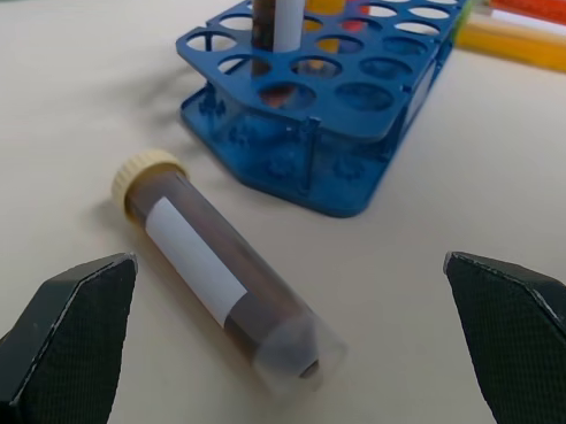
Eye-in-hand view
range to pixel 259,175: 0.231 m
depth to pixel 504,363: 0.082 m
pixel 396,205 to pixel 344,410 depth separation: 0.085 m
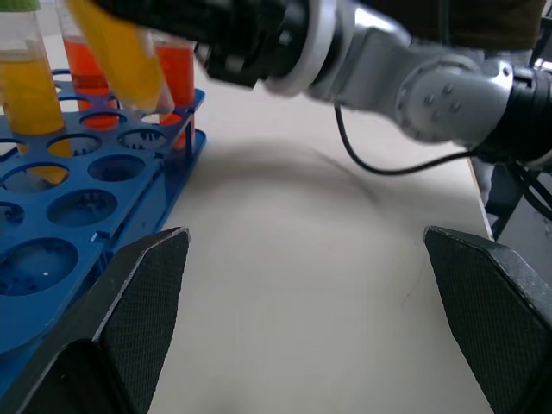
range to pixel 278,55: 0.180 m
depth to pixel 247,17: 0.161 m
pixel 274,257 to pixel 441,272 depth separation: 0.114 m
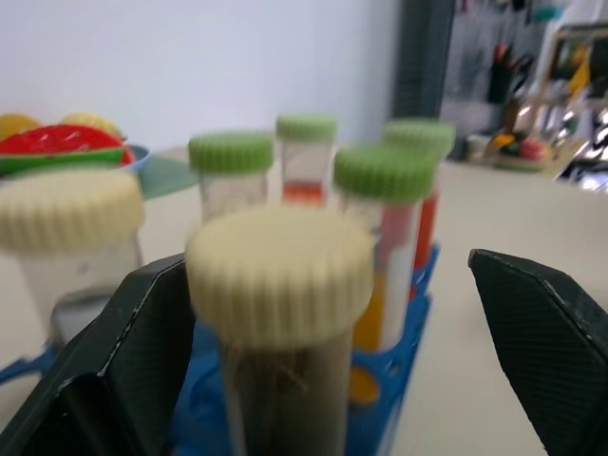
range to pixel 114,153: 0.456 m
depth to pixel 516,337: 0.079 m
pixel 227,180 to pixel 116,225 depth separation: 0.054 m
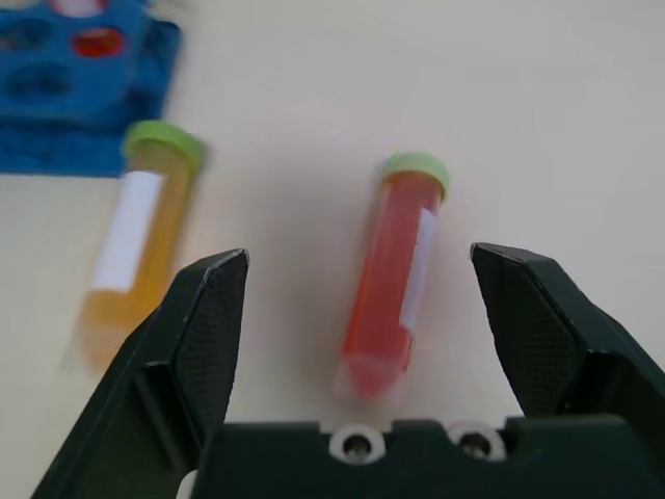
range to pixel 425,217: 0.183 m
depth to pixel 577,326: 0.064 m
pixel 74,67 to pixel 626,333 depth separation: 0.125 m
